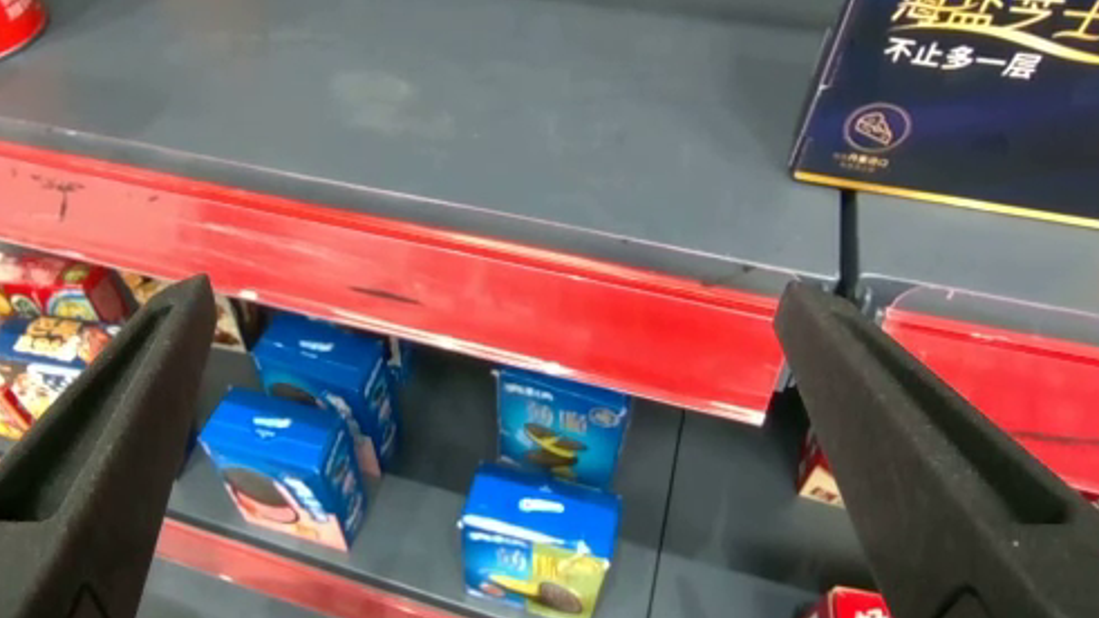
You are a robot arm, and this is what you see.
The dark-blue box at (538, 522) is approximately 10.2 cm in width.
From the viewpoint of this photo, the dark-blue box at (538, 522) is 49.6 cm away.
